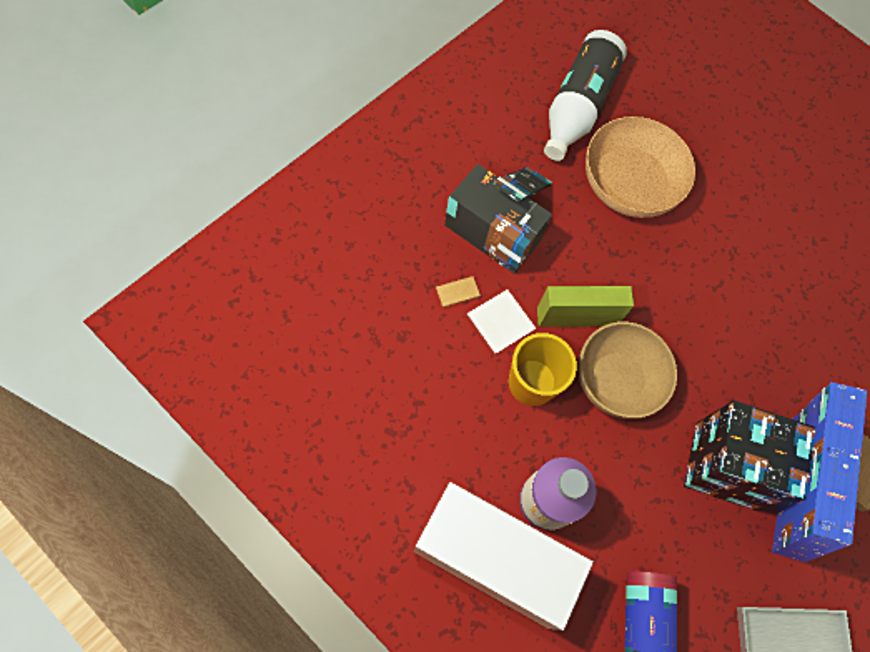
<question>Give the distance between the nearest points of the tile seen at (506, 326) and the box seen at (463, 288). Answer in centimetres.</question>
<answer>1.1</answer>
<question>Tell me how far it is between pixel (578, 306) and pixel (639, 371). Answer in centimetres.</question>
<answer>13.4</answer>
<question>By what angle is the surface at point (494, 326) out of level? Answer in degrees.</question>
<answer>0</answer>
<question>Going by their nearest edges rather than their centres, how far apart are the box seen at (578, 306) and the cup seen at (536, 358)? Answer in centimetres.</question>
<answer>3.9</answer>
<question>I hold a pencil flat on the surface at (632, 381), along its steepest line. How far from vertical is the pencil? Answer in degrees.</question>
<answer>90</answer>
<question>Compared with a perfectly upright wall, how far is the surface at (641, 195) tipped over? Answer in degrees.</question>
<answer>90</answer>
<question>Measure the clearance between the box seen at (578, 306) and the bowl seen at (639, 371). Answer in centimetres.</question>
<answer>1.0</answer>
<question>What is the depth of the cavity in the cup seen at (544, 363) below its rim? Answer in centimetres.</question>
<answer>7.7</answer>
